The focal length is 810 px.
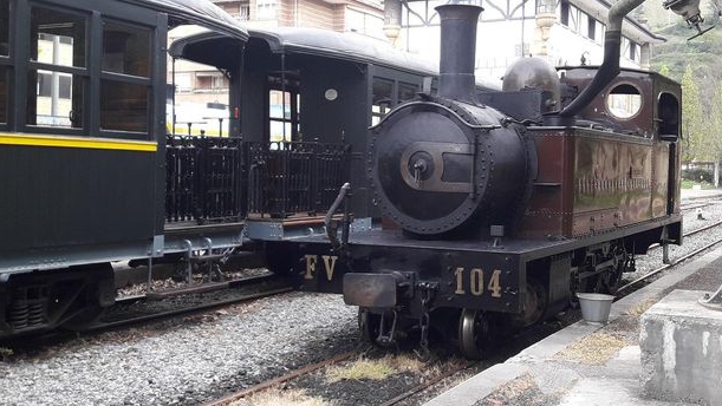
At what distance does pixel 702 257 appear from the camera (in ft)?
44.5

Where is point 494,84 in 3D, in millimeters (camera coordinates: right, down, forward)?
(2229, -1983, 13356)

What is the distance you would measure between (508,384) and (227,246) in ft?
14.8

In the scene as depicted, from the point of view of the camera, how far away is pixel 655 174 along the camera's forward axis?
10408mm

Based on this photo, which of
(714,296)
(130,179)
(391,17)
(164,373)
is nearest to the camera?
(714,296)

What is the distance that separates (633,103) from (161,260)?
594 centimetres

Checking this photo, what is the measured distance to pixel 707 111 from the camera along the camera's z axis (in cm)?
6548

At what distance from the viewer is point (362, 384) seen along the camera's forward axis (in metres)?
6.32

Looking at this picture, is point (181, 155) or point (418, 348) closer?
point (418, 348)

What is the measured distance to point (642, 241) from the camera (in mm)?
10871

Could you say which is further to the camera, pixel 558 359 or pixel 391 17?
pixel 391 17

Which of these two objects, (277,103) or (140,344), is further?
(277,103)

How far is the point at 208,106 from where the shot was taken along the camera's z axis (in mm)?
15093

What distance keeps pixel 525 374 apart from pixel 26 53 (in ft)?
15.4

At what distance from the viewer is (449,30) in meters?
7.43

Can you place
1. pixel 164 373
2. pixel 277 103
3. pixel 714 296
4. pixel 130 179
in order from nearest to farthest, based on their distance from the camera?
1. pixel 714 296
2. pixel 164 373
3. pixel 130 179
4. pixel 277 103

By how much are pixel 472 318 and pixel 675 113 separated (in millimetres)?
5594

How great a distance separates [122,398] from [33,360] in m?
1.43

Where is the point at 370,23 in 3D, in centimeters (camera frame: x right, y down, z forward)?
(54, -1030, 4604)

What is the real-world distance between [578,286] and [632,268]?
2.82m

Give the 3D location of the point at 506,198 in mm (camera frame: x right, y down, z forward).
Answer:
(1271, -36, 7024)

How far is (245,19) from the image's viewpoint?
43.1m

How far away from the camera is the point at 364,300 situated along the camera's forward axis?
6.69m
